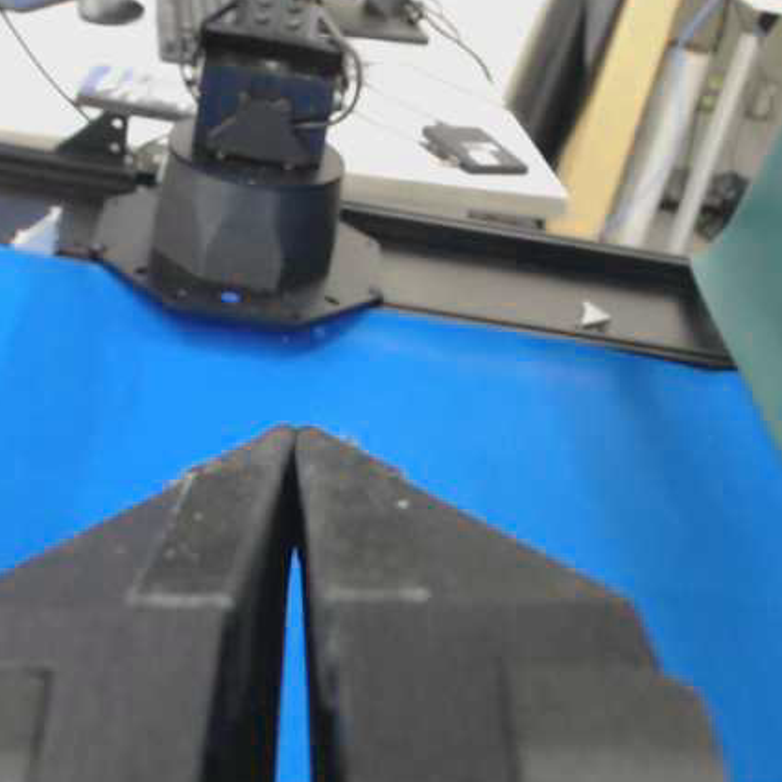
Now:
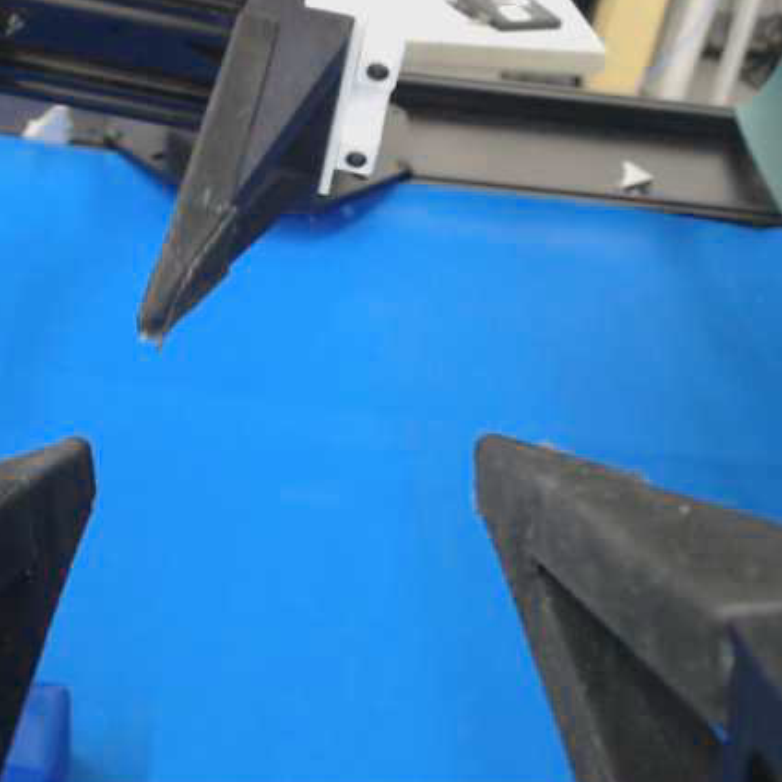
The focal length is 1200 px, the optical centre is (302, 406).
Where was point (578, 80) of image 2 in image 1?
[541, 223]
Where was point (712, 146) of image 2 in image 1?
[668, 292]
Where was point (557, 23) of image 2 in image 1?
[524, 169]
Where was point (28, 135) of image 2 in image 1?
[15, 245]
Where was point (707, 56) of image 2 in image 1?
[664, 208]
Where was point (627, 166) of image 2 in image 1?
[587, 306]
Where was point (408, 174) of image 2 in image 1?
[379, 301]
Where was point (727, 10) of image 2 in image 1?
[684, 165]
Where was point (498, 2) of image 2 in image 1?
[469, 147]
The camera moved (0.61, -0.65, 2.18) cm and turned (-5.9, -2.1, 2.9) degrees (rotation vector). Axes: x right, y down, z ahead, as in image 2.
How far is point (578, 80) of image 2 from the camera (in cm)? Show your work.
Match in image 1: (541, 223)
Lens distortion: small
With the camera's turn undone = (541, 223) rotated by (5.9, 2.1, -2.9) degrees = (580, 79)
Parallax in x = 580 - 578 = 2 px, too small to triangulate
Estimated depth ~ 112.6 cm
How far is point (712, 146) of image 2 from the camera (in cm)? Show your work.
Match in image 1: (668, 292)
Lens distortion: small
With the camera's turn undone = (668, 292) rotated by (5.9, 2.1, -2.9) degrees = (713, 143)
Parallax in y = 143 - 146 = -3 px, too small to triangulate
Estimated depth ~ 87.4 cm
